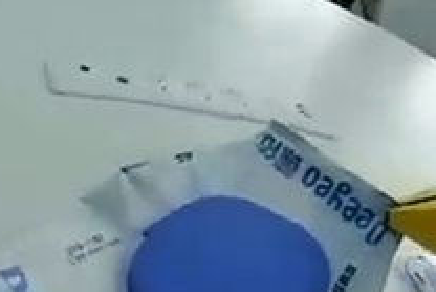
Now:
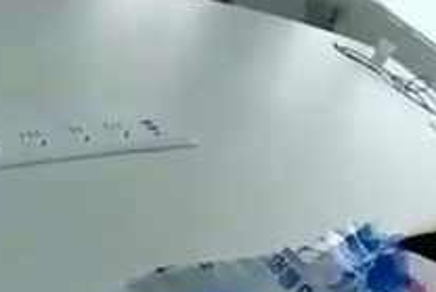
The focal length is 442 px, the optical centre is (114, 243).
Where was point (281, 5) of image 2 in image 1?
[422, 39]
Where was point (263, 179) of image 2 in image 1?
[392, 187]
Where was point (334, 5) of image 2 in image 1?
out of view
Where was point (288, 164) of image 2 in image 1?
[415, 181]
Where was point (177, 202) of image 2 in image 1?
hidden
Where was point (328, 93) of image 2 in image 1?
out of view
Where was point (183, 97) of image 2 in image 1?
[330, 95]
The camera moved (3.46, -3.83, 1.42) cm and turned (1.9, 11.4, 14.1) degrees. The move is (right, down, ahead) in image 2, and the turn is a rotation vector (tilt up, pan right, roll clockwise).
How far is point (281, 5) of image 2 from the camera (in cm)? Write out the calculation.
In image 1: (422, 39)
Lens distortion: too large to triangulate
Depth ≈ 130.2 cm
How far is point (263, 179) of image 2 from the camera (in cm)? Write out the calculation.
In image 1: (392, 187)
Lens distortion: too large to triangulate
Depth ≈ 41.9 cm
